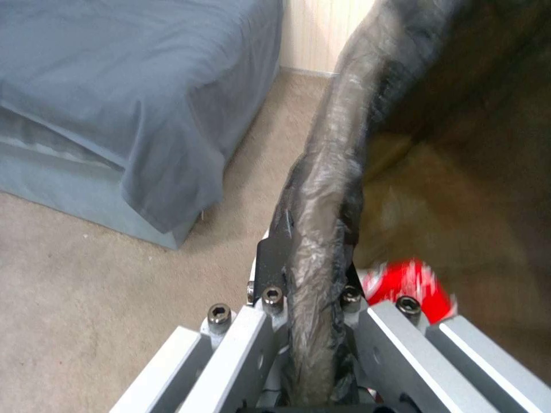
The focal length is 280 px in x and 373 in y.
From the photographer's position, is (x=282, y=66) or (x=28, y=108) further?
(x=282, y=66)

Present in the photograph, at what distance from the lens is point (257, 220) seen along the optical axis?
663 millimetres

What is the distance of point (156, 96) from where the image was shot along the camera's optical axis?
1.368 ft

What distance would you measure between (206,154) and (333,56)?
73.0cm

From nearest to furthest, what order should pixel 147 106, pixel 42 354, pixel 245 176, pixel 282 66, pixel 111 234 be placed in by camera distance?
pixel 147 106 < pixel 42 354 < pixel 111 234 < pixel 245 176 < pixel 282 66

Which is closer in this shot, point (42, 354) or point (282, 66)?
point (42, 354)

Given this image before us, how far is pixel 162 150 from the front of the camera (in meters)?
0.427

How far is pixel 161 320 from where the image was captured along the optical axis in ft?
1.722

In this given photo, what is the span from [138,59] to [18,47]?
232 mm

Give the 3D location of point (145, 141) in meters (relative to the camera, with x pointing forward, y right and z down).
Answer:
(0.412, -0.189, -0.075)

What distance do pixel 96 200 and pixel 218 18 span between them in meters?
0.386

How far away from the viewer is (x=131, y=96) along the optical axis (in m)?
0.411

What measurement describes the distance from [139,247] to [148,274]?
6.6 centimetres

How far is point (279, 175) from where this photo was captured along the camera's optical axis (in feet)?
2.467

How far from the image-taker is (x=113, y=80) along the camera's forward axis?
429 mm

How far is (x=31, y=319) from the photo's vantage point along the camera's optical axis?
52.5cm

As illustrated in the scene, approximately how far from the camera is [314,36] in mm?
1009

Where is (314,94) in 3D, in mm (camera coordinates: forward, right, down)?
(988, 142, -306)

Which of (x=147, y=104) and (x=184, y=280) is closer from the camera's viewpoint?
(x=147, y=104)

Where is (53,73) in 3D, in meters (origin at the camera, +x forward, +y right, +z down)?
(0.448, -0.355, -0.165)

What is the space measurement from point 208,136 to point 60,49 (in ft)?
0.951

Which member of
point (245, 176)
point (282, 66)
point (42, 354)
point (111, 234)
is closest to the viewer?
point (42, 354)

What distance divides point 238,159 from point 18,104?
0.466m
